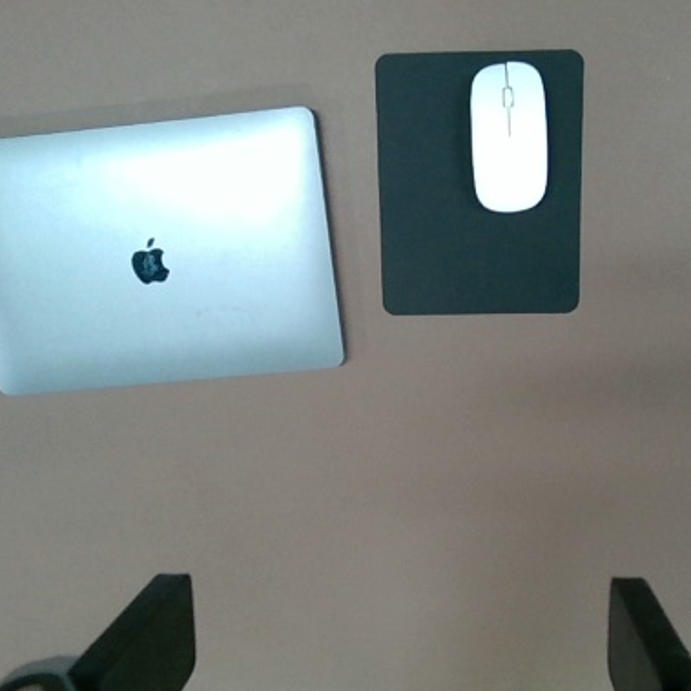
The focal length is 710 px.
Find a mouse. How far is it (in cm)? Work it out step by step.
Position in the image: (509, 124)
Edge pixels: (505, 63), (512, 212)
Size in pixels = sqrt((512 - 505)^2 + (212 - 63)^2) = 149 px
Actual size ≈ 11.4 cm
Distance from the camera = focal length * actual size / size in pixels = 710 * 11.4 / 149 = 54.3 cm
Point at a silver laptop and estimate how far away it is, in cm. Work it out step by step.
Position in the image: (144, 252)
Edge pixels: (130, 127), (157, 382)
Size in pixels = sqrt((157 - 130)^2 + (382 - 127)^2) = 256 px
Actual size ≈ 21.4 cm
Distance from the camera = focal length * actual size / size in pixels = 710 * 21.4 / 256 = 59.4 cm
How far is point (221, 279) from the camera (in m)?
0.591
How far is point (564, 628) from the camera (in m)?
0.661
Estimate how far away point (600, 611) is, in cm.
65.7
